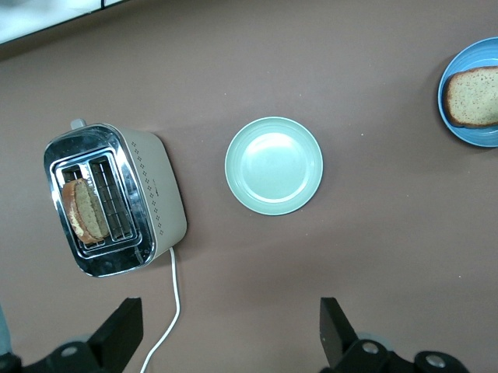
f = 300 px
**Answer with the object that is smaller in real life, the slice or the pale mint-green plate at (274, 161).**
The slice.

**In terms of width, is the toaster larger than 10 cm?**
Yes.

**Moving the slice horizontally to reach the pale mint-green plate at (274, 161): right or left?**
Right.

